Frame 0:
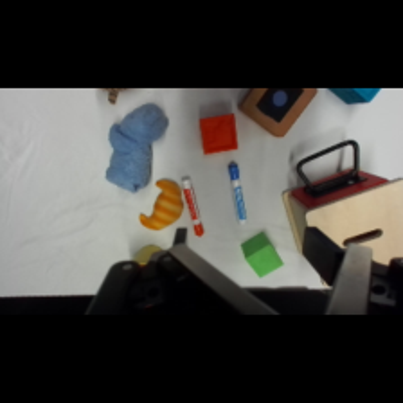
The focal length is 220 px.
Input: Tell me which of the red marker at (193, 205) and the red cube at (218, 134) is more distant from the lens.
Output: the red marker
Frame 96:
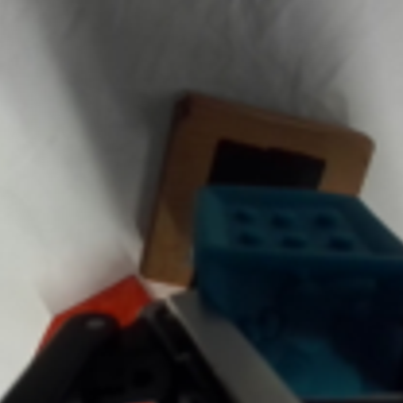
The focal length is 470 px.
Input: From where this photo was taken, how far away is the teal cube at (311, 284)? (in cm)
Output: about 11.0 centimetres
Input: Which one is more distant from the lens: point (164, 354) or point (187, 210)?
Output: point (187, 210)
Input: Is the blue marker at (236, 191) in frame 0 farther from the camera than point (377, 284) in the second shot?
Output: yes
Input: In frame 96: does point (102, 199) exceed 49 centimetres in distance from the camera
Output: no
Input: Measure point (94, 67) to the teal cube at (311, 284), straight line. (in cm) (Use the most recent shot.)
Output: about 16.2 centimetres
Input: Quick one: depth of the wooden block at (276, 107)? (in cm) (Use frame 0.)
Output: about 34.6 centimetres
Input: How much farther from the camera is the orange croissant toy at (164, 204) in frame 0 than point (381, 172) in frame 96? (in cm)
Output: 17.2 centimetres
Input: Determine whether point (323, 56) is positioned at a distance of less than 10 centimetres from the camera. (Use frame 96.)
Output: no
